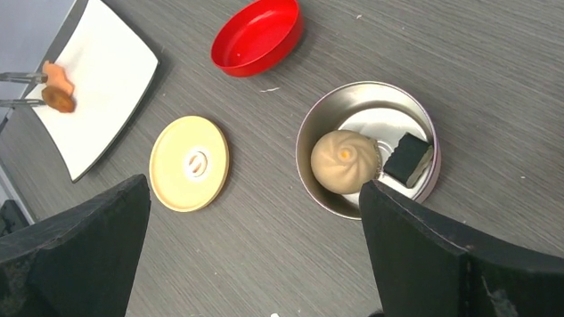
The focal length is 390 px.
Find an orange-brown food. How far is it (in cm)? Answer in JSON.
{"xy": [56, 98], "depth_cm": 58.6}
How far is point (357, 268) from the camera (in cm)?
36.0
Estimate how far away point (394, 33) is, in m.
0.384
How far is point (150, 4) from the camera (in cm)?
56.8
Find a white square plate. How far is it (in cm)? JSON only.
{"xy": [106, 60], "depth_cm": 57.3}
